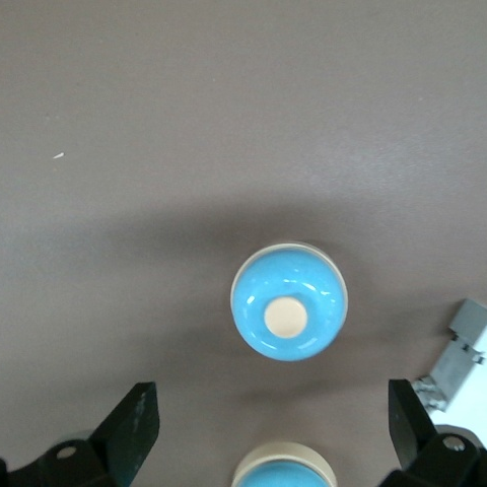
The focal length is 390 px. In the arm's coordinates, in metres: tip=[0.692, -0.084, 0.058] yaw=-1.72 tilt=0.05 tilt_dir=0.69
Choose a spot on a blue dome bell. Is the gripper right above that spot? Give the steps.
Blue dome bell: pixel (289, 315)
Where the gripper would land: (278, 360)
Offset right in the image ≈ 0.006 m
Offset up in the image ≈ 0.025 m
Image right, in the arm's axes = (cos(yaw), sin(yaw)) = (cos(-1.72), sin(-1.72)) = (-0.149, -0.989)
Image up, in the arm's axes = (-sin(yaw), cos(yaw)) = (0.989, -0.149)
Move = offset right × image right + offset up × image up = 0.006 × (-0.149, -0.989) + 0.025 × (0.989, -0.149) = (0.024, -0.010) m
New position = tip + move = (0.692, -0.084) + (0.024, -0.010) = (0.716, -0.094) m
Distance to move = √(0.024² + (-0.010)²) = 0.026 m
Lined up (within 0.02 m)? 0.026 ≥ 0.02, so no
